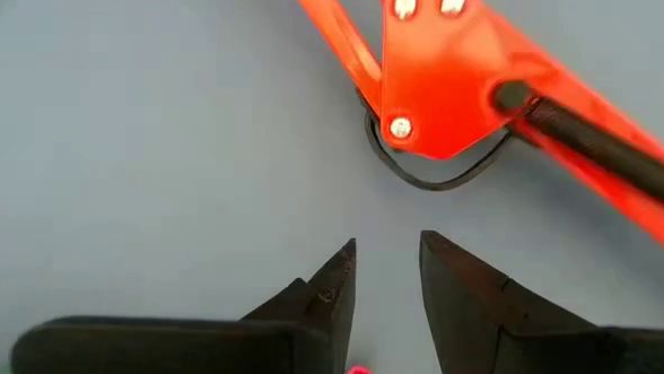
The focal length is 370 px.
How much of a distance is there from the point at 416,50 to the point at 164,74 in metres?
0.105

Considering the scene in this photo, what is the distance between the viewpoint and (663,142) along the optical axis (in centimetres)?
13.5

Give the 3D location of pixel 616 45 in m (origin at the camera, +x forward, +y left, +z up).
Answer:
(0.140, -0.113, 0.056)

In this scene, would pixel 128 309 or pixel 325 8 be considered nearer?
pixel 325 8

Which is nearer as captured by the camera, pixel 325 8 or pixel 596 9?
pixel 325 8

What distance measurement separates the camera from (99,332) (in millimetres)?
36

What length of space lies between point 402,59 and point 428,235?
0.054m

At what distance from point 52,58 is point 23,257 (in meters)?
0.084

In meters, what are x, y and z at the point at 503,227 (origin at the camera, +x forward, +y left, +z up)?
(0.137, -0.066, -0.016)

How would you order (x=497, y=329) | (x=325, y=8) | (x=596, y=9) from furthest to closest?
(x=596, y=9) → (x=325, y=8) → (x=497, y=329)

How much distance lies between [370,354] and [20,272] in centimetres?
14.4

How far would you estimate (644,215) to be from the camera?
0.106 meters

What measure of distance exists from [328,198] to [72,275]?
10.7 cm

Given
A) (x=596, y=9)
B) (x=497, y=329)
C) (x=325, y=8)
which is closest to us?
(x=497, y=329)

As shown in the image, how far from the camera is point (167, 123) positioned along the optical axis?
0.499 ft

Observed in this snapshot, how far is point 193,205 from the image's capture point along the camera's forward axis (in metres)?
0.148

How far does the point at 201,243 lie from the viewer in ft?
0.480

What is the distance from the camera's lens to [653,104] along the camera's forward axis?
5.38 inches

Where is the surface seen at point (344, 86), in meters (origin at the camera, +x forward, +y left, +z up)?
(0.147, -0.005, 0.040)

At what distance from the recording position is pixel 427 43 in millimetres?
109

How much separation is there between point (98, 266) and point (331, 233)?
94 millimetres

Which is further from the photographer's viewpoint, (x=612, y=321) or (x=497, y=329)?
(x=612, y=321)

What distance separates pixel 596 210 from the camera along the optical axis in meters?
0.135
